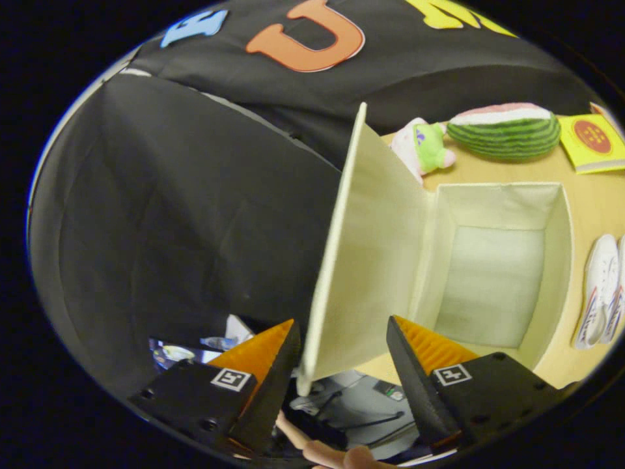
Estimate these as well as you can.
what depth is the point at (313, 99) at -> around 585 mm
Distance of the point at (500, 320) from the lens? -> around 227 mm
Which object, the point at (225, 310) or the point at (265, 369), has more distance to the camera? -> the point at (225, 310)
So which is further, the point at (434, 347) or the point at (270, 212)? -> the point at (270, 212)
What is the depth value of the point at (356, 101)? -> around 538 mm
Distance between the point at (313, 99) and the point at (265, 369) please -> around 792 mm
